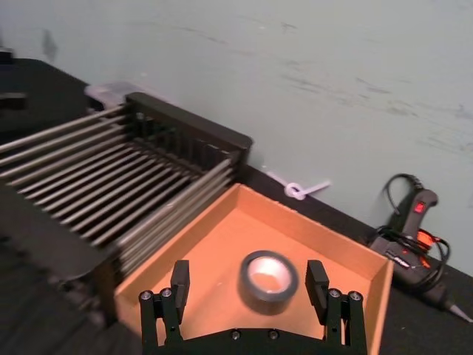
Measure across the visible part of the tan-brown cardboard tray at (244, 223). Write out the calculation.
Physical size ≈ 23.7 cm
Edges: (152, 256), (391, 277)
Size in the image = √((391 - 152)² + (277 - 256)²) = 240 px
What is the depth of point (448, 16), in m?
0.27
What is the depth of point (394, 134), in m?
0.34
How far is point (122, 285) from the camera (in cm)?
23.9
